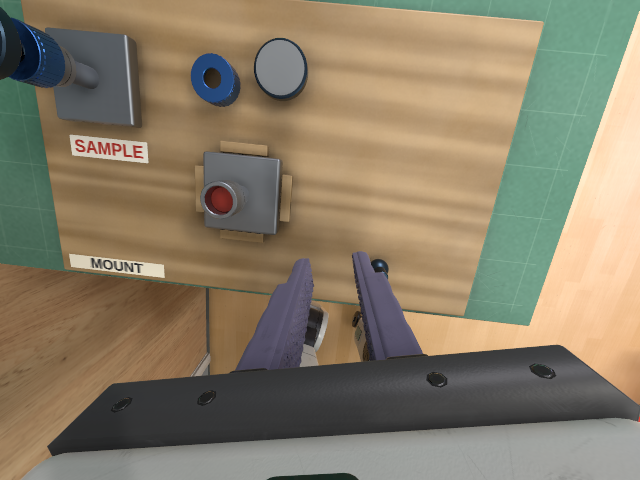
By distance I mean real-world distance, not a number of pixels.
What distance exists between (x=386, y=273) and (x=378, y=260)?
0.022 metres

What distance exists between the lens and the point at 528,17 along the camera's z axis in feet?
0.756

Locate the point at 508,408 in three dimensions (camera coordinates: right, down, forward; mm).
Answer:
(39, 35, 54)

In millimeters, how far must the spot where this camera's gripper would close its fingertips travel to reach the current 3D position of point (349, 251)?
78

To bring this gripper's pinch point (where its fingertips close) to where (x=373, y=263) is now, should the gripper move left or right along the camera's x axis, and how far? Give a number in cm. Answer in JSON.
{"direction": "right", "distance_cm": 4.5}

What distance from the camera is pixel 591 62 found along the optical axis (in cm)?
23.6

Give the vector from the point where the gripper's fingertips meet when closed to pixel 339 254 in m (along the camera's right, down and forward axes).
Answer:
(0.011, -0.008, 0.076)

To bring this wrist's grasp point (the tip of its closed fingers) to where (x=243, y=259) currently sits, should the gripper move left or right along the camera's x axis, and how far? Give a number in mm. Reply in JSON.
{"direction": "left", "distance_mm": 94}

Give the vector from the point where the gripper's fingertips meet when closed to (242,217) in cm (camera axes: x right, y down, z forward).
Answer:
(-8.7, -4.6, 5.7)

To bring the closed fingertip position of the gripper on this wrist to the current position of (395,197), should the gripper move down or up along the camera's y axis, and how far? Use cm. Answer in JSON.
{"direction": "up", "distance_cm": 6.6}

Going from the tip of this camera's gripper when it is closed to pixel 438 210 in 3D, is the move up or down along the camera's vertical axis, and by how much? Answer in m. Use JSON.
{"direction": "up", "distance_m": 0.053}

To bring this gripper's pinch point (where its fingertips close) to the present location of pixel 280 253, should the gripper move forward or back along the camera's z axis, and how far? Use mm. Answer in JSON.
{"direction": "forward", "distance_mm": 79}

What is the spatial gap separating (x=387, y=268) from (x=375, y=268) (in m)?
0.013

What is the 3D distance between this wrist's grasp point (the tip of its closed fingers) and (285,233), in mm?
92

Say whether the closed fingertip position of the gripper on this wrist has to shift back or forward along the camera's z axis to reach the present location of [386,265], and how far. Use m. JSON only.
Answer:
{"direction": "forward", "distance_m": 0.063}

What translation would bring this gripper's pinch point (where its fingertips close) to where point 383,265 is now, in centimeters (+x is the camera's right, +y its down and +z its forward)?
(5.4, 0.3, 6.1)

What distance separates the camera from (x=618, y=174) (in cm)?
103.8

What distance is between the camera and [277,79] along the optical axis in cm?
22.5

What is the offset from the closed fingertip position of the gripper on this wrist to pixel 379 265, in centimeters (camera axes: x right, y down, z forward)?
(5.0, 0.3, 6.1)
